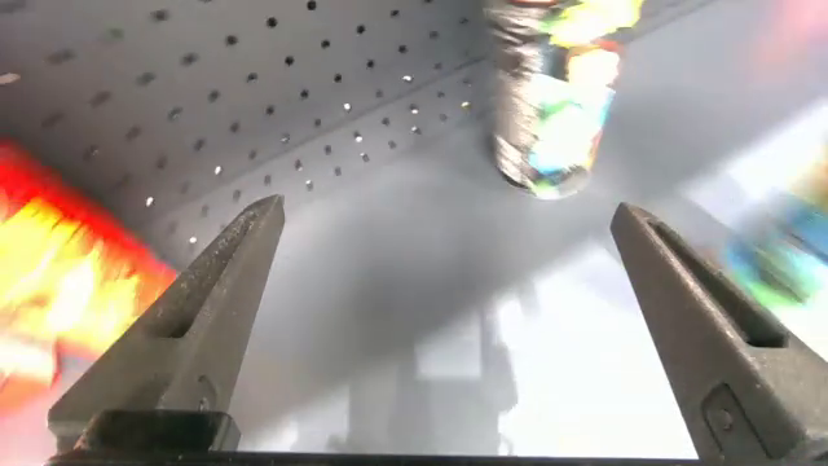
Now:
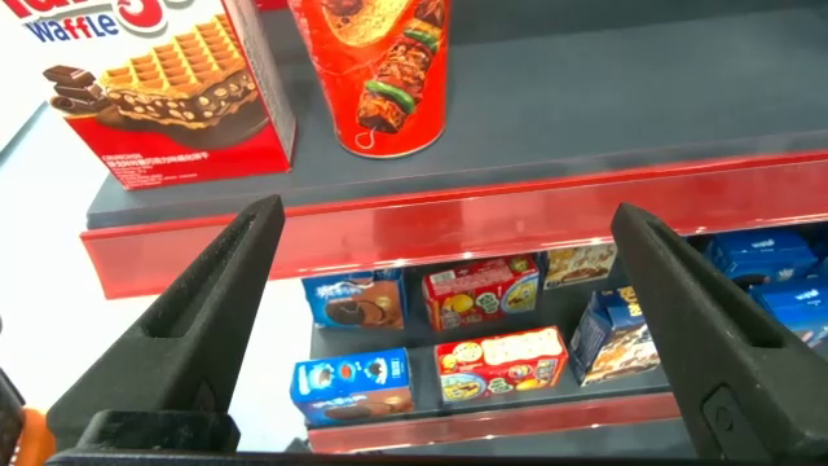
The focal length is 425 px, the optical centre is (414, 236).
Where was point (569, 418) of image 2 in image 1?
out of view
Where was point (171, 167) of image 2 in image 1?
out of view
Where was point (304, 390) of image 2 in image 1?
out of view
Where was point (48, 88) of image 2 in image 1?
out of view
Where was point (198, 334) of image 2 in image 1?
on the gripper
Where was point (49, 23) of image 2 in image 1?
out of view
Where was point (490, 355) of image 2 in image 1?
out of view
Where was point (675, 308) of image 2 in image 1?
on the gripper
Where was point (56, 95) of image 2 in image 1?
out of view
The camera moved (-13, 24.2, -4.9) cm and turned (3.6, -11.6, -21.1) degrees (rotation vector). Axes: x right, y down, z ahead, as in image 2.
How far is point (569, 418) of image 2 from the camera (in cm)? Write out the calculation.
Same point in image 1: out of view, so can't triangulate
Depth ~ 49.5 cm
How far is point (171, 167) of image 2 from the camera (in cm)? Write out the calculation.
Same point in image 1: out of view, so can't triangulate
Depth ~ 23.0 cm
